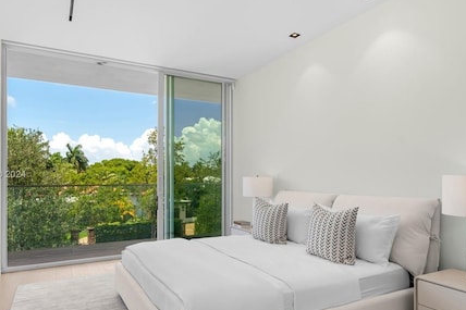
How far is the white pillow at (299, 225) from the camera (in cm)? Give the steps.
Edge pixels: (301, 206), (295, 243)
Real span ≈ 36.4 cm
Apparent span = √((301 − 295)² + (243 − 206)²) = 37 px
Focal length ≈ 350 px
Distance from the camera = focal length × real span ÷ apparent span = 350 × 36.4 ÷ 37 = 344.3 cm
